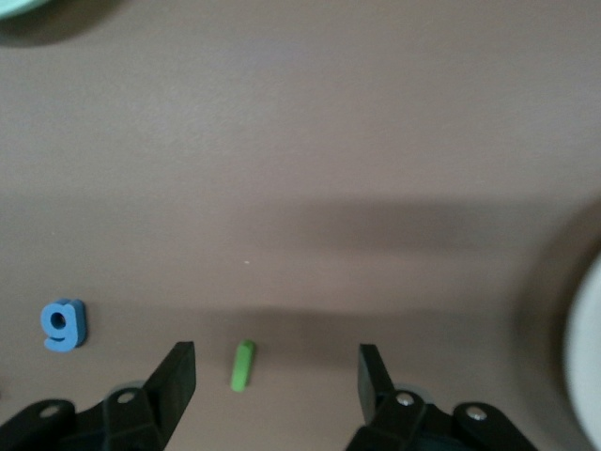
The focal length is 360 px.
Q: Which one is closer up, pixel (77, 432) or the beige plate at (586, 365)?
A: Pixel (77, 432)
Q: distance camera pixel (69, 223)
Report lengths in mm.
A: Roughly 225 mm
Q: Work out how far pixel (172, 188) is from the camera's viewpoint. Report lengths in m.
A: Roughly 0.218 m
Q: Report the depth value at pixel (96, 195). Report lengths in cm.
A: Roughly 22.1 cm
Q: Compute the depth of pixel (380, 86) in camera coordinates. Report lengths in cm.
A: Roughly 20.1 cm
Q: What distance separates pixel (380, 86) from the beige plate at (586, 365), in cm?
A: Roughly 19.0 cm
